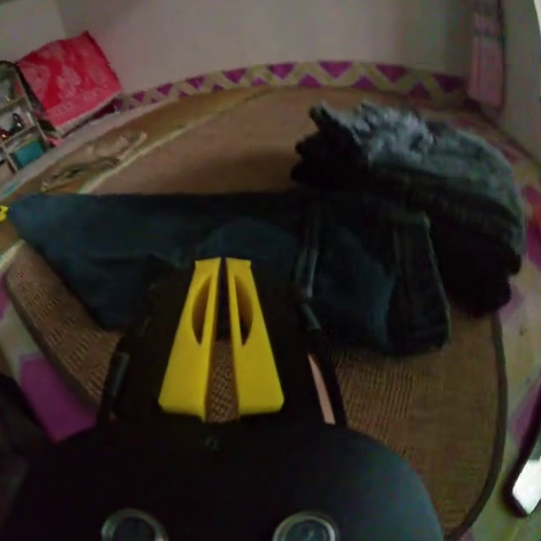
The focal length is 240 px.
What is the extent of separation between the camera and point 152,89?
204.8 cm

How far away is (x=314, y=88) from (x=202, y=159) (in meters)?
1.382

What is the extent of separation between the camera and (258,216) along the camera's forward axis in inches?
16.59

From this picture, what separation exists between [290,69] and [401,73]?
34.50 inches

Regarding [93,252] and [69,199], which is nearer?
[93,252]

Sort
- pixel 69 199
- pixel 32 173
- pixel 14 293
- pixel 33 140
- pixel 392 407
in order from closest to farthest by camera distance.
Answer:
pixel 392 407 < pixel 14 293 < pixel 69 199 < pixel 32 173 < pixel 33 140

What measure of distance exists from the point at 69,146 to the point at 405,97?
2738 millimetres

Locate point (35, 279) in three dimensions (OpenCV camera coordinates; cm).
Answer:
(-55.6, 2.9, 39.8)

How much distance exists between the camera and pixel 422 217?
30.6 centimetres

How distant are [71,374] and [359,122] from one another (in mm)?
668

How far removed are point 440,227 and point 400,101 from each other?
4.704ft

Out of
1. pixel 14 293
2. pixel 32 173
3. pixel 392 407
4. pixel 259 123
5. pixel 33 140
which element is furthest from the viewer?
pixel 33 140

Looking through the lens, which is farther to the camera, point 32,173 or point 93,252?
point 32,173

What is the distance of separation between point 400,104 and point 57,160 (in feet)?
7.731

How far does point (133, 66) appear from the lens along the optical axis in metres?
1.846

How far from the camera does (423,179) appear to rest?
319 millimetres

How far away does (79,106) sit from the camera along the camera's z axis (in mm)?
1766

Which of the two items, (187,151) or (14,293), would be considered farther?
(187,151)

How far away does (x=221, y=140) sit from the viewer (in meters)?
0.808

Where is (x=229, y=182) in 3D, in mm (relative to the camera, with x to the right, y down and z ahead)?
(-97, -218, 569)

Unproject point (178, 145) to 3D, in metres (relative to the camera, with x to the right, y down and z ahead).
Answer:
(-0.354, -0.504, 0.839)

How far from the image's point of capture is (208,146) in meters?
0.777

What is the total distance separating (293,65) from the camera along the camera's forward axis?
154.2cm
